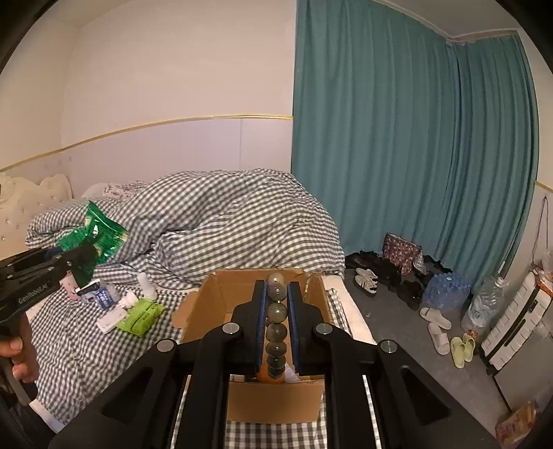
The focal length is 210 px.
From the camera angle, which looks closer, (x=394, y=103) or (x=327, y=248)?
(x=327, y=248)

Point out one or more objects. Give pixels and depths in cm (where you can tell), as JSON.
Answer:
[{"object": "small white bottle", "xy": [147, 286], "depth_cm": 54.1}, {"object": "green packet", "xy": [140, 316], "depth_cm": 46.4}, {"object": "open cardboard box", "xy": [276, 400], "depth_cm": 23.7}, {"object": "bed", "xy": [69, 338]}, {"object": "blue-and-white pack", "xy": [103, 297], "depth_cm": 48.0}]

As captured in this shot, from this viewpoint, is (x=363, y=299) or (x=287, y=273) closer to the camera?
(x=287, y=273)

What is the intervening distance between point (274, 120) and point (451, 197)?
1773 mm

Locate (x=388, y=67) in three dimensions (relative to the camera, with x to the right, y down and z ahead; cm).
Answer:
(87.1, -127.9, 111.3)

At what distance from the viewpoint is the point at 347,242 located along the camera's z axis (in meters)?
1.780

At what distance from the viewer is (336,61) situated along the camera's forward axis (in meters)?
1.108

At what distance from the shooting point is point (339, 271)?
0.695 meters

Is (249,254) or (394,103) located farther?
(394,103)

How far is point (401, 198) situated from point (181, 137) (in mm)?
1813

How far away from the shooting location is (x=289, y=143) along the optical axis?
1.316 meters

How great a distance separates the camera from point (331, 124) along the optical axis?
132.3 cm

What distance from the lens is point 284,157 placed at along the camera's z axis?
1.355 metres

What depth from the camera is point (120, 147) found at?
1182mm

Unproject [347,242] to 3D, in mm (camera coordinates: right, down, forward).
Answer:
(617, 97, 1780)

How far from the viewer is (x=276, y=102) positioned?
119.5cm

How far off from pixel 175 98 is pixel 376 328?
201.9cm

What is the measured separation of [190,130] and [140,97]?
0.507 meters
